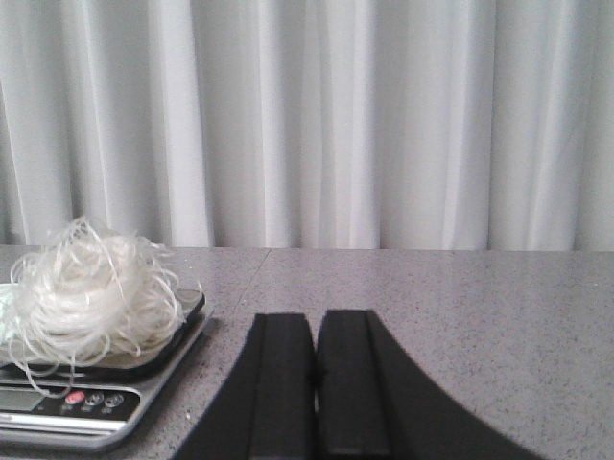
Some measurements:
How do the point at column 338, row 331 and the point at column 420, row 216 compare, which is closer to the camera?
Looking at the point at column 338, row 331 and the point at column 420, row 216, the camera sits closer to the point at column 338, row 331.
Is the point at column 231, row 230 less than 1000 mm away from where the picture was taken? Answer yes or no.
Yes
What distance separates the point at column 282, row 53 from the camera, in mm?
The range from the camera to the point at column 282, row 53 is 687 mm.
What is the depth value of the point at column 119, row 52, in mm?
The point at column 119, row 52 lies at roughly 710 mm from the camera.
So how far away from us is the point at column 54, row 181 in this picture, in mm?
The z-distance from the camera to the point at column 54, row 181 is 770 mm.
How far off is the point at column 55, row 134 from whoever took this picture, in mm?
Measured from the camera, the point at column 55, row 134 is 754 mm away.
